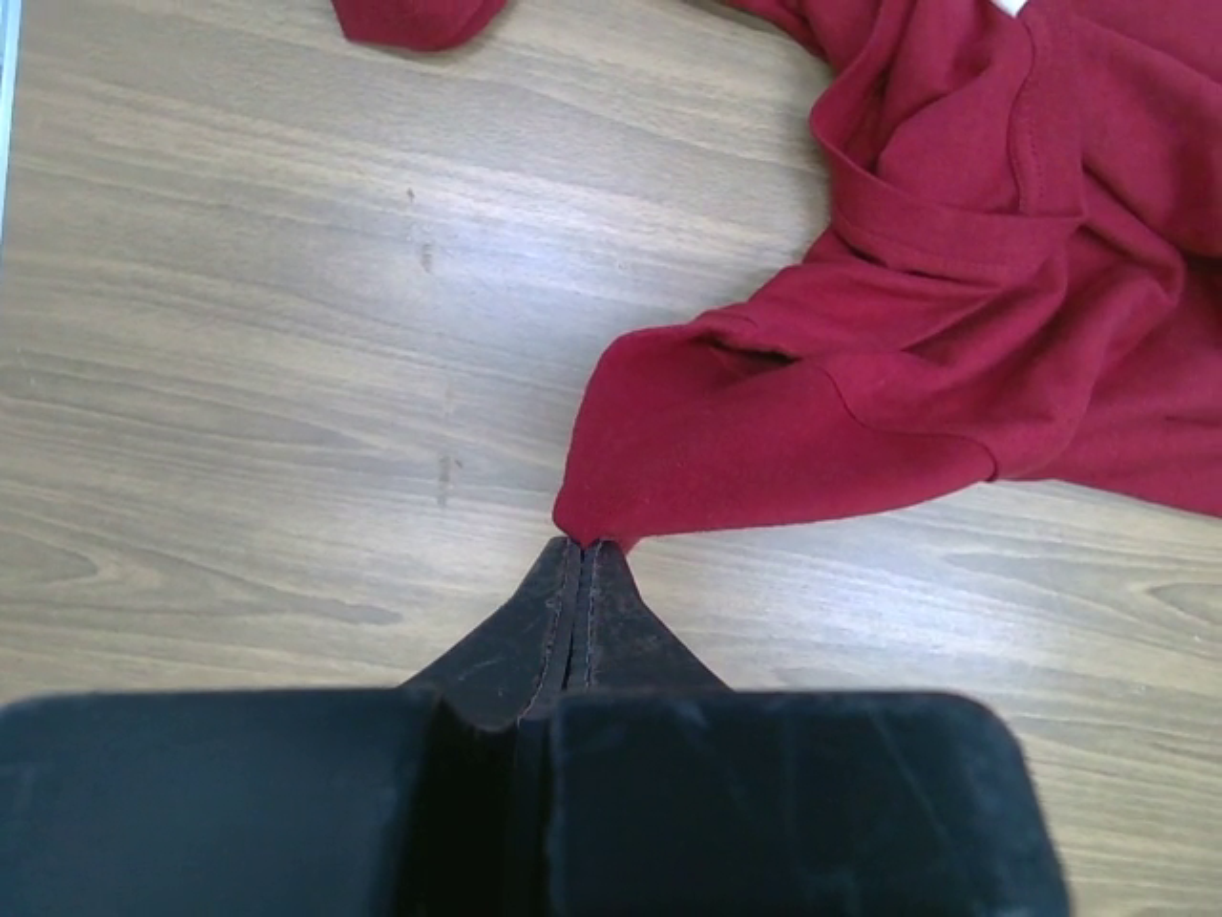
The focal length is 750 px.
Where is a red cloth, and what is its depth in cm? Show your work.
Position in the image: (426, 37)
Endpoints: (340, 25), (485, 25)
Apparent span = 485 - 340 = 145 px
True span ≈ 5.8 cm
Depth = focal length * true span / apparent span = 750 * 5.8 / 145 = 30.0 cm
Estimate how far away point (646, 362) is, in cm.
29.1
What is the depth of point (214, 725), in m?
0.033
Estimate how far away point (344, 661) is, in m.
0.338
